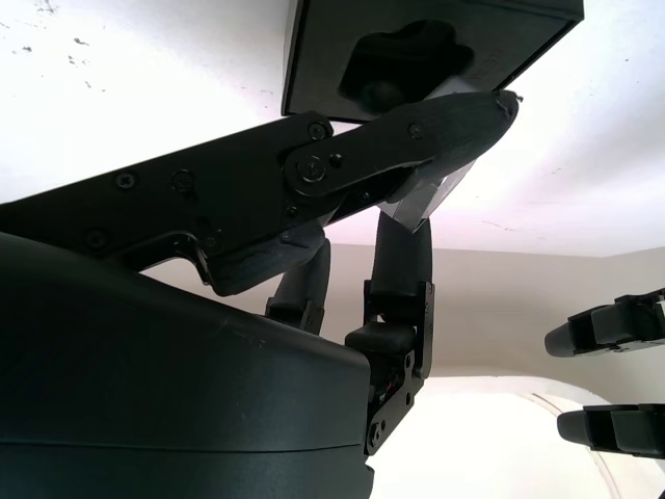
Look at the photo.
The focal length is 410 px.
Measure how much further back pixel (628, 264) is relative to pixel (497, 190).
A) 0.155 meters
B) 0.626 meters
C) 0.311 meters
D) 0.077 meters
B) 0.626 meters
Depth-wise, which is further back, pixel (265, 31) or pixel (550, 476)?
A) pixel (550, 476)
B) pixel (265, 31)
A) pixel (550, 476)
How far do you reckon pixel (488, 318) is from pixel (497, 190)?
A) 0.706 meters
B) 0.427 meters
A) 0.706 meters
